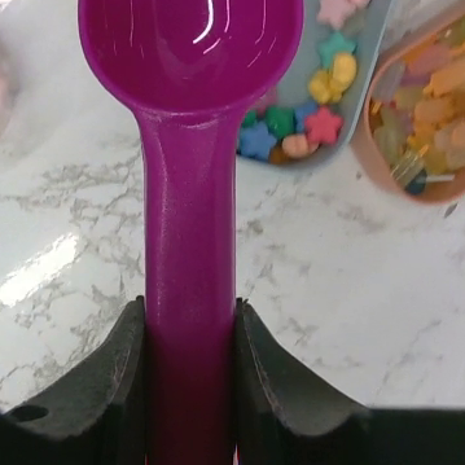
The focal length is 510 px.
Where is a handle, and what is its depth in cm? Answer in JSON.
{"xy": [187, 150], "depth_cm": 12.1}
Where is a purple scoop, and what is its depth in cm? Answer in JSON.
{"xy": [193, 14], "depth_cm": 12.5}
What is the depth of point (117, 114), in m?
0.324
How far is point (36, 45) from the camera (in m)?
0.306
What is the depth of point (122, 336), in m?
0.114
